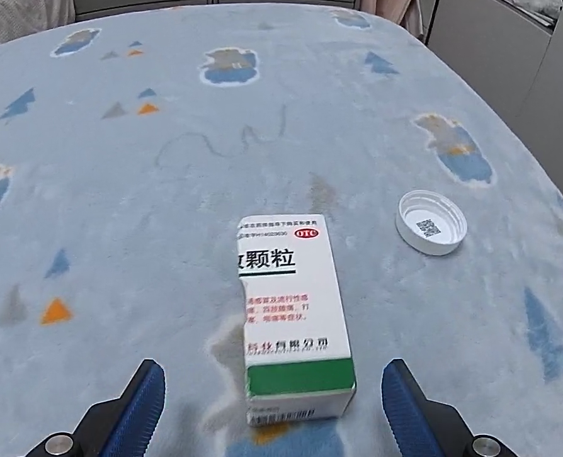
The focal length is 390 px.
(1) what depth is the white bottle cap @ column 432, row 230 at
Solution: 0.204 m.
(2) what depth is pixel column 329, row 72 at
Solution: 0.332 m.
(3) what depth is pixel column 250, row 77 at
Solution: 0.313 m.
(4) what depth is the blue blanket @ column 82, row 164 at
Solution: 0.225 m.
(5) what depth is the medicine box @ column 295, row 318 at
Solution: 0.130 m.
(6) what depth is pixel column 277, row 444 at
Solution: 0.126 m.
